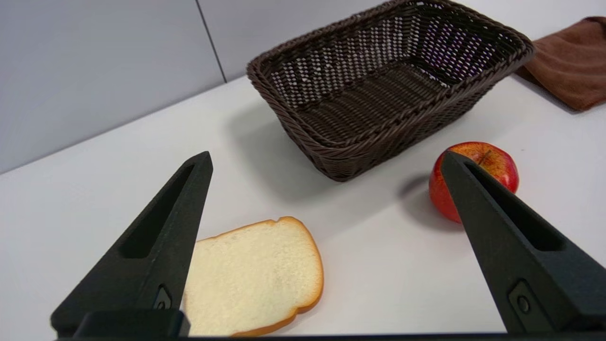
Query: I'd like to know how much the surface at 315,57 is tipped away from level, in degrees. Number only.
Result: 84
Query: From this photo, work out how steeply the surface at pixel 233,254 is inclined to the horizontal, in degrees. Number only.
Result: 1
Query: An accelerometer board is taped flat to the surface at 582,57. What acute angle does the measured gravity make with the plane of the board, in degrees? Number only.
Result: 84
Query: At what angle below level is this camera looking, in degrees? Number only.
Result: 50
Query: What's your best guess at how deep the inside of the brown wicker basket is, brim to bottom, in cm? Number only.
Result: 9.5
